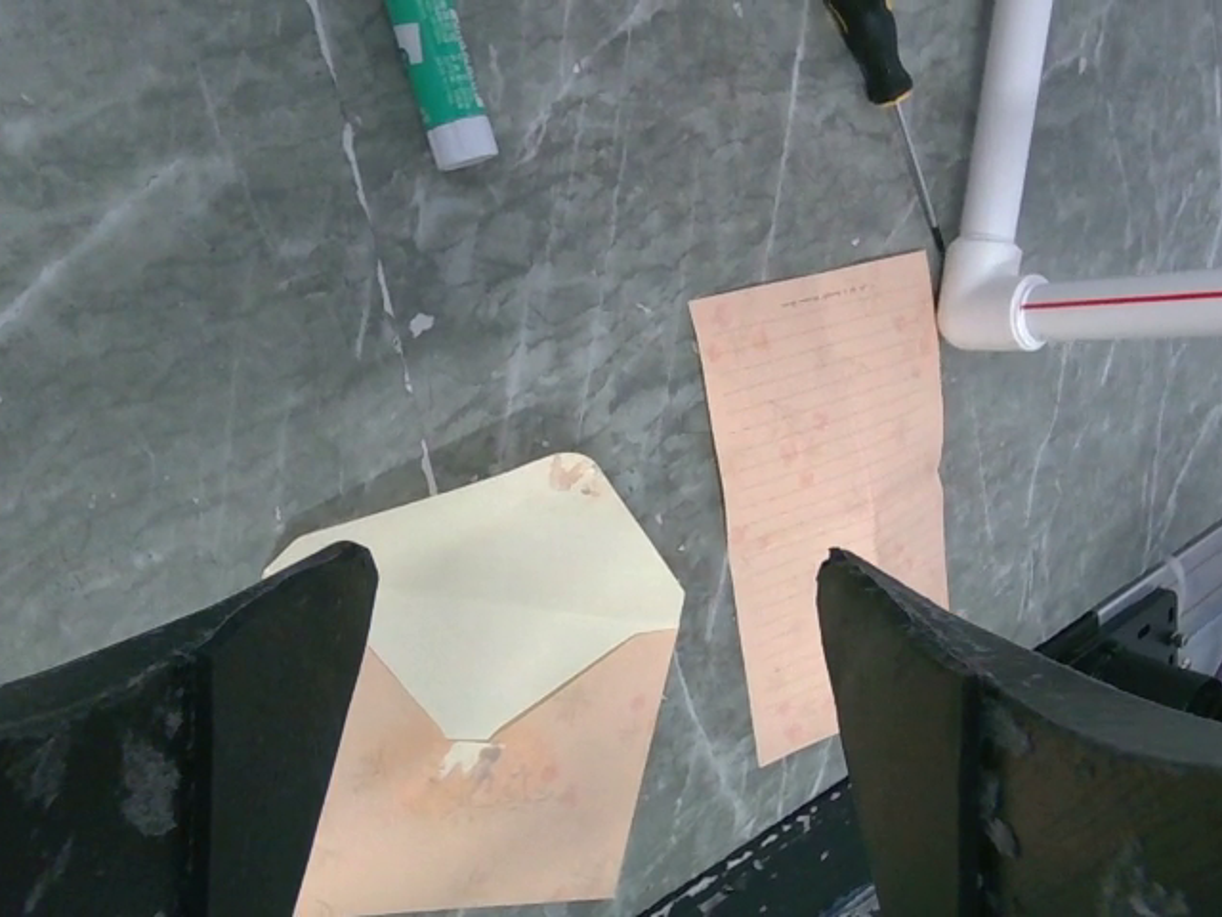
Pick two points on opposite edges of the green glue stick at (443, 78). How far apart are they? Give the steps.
Real size ≈ 1.8 cm
Opposite edges: (412, 88), (471, 70)
Size in the image = √((471 − 412)² + (88 − 70)²) = 62 px
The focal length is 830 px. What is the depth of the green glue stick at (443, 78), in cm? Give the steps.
Depth = focal length × real size ÷ size in the image = 830 × 1.8 ÷ 62 = 24.1 cm
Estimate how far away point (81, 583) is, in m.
0.224
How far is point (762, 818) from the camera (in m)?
0.377
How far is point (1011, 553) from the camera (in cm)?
45.8
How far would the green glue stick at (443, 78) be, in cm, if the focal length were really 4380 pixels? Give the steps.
Depth = focal length × real size ÷ size in the image = 4380 × 1.8 ÷ 62 = 127.2 cm
